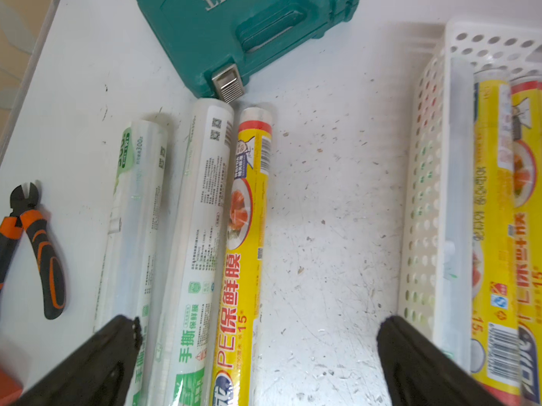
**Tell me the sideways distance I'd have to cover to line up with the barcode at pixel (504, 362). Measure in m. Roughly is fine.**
right by 0.20 m

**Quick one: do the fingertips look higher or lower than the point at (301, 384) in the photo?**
higher

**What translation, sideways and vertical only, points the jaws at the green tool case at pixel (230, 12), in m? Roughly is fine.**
left by 0.03 m; up by 0.12 m

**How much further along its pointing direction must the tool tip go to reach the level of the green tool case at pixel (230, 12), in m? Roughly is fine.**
approximately 0.29 m

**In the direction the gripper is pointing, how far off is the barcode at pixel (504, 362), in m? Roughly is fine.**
approximately 0.06 m

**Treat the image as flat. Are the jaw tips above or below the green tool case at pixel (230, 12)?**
below

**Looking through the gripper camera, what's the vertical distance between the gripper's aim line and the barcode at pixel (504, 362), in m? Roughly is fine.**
down by 0.13 m

